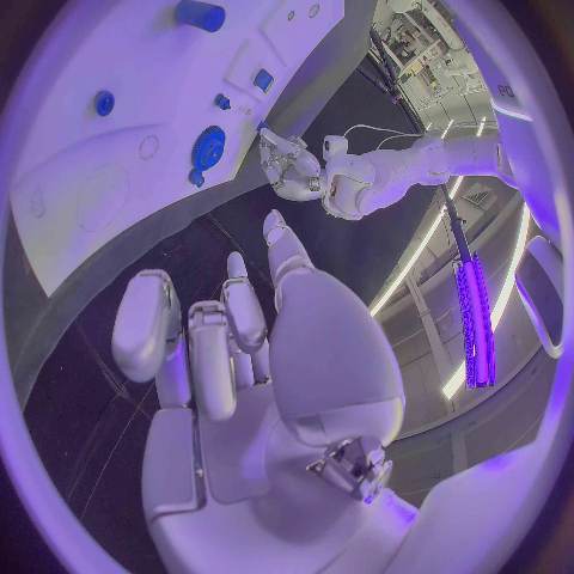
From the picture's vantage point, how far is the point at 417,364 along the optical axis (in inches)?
81.13

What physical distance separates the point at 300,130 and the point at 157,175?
23.17 inches

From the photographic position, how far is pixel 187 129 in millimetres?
143

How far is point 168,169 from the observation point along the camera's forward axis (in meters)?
0.162

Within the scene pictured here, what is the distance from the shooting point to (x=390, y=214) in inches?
41.39

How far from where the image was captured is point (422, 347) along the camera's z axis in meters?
2.036

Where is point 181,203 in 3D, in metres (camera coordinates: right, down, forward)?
(-0.183, -0.121, 0.248)

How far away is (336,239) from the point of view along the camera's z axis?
1149mm

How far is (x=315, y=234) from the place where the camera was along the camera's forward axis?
1142 millimetres

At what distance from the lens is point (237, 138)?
254 mm

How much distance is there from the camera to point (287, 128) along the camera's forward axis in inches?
16.35

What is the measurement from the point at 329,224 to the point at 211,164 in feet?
3.361

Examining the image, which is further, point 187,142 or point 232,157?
point 232,157

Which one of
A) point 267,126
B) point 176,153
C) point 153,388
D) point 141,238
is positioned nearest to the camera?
point 176,153

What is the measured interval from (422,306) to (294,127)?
8.869 ft

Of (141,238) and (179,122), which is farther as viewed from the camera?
(141,238)

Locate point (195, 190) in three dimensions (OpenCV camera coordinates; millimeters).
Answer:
(-163, -145, 261)

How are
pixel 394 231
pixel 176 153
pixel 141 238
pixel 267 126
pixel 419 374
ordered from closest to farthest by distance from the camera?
pixel 176 153
pixel 141 238
pixel 267 126
pixel 394 231
pixel 419 374

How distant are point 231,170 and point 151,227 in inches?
8.30

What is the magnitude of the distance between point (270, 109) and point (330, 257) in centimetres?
103.3

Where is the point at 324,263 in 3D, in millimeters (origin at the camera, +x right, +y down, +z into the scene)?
(334, -141, 1225)

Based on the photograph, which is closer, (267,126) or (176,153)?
(176,153)

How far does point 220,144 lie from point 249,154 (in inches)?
7.08
